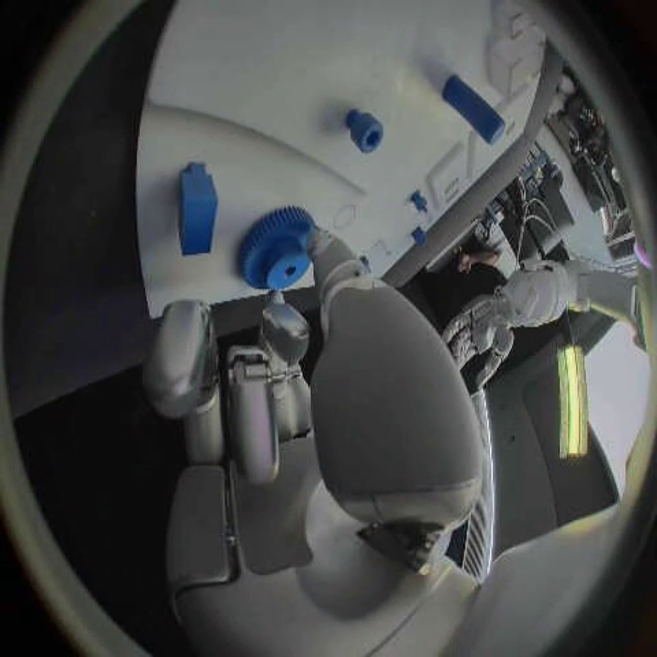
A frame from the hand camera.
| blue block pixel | <196, 208> |
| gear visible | YES |
